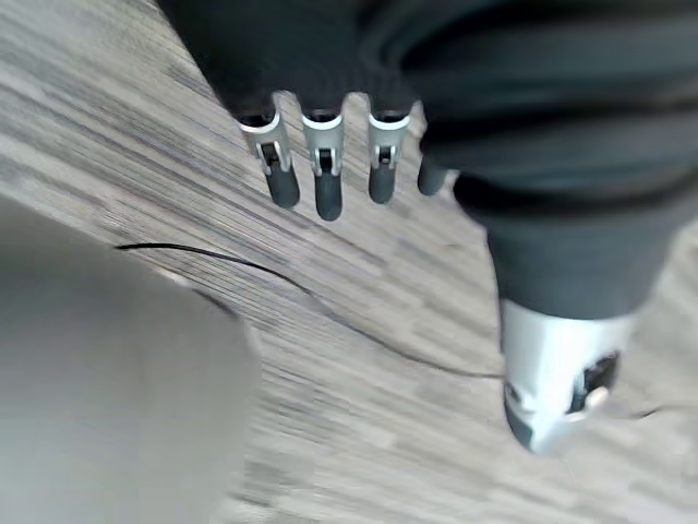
- the surface at (374, 118) or the surface at (561, 311) in front: The surface at (561, 311)
- the surface at (309, 216) or the surface at (28, 438) in front: The surface at (28, 438)
- the surface at (539, 152) or the surface at (21, 219) in front: The surface at (539, 152)
- the surface at (677, 453) distance from lens: 1107 millimetres
